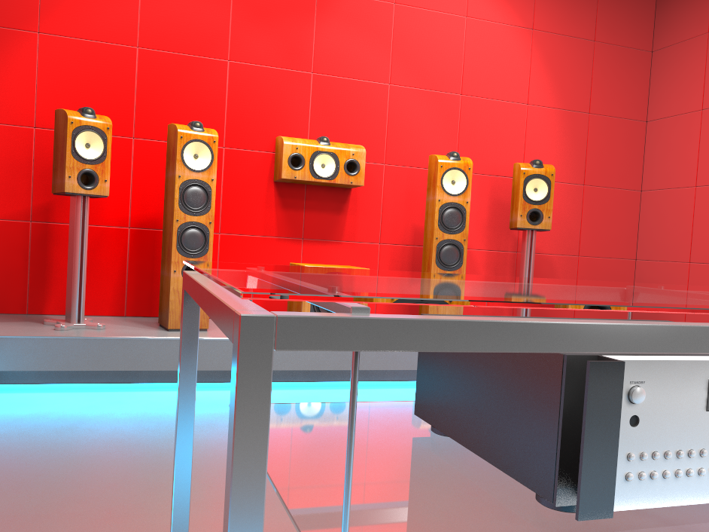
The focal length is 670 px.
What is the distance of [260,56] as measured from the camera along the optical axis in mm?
3937

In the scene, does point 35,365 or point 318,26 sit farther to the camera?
point 318,26

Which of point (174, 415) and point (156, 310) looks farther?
point (156, 310)

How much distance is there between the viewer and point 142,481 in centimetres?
196

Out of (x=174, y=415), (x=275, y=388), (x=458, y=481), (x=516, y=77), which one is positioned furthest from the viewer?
(x=516, y=77)

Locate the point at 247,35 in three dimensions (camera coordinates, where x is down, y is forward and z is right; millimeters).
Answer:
(-1339, 3911, -620)

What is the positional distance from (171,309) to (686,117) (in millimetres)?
3561

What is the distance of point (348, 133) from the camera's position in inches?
162

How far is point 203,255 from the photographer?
3358 mm

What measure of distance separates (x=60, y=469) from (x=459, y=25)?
3.54 m

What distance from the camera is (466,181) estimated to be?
380 cm

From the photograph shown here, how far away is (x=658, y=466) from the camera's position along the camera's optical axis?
0.63 meters

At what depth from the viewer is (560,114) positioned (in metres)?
4.59

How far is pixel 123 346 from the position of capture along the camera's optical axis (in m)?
3.02

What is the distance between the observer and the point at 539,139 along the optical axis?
455 cm

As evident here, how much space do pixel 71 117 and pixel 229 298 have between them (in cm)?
290

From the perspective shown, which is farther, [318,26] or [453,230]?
[318,26]

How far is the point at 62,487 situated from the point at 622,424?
172 cm

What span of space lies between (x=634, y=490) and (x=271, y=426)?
1.50 feet

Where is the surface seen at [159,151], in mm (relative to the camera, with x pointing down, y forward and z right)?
(-643, 3786, -1098)

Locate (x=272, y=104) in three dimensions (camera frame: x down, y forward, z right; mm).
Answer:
(-957, 3975, -484)

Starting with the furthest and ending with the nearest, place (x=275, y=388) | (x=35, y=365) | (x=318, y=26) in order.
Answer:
(x=318, y=26) > (x=275, y=388) > (x=35, y=365)

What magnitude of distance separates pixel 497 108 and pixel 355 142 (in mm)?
1029
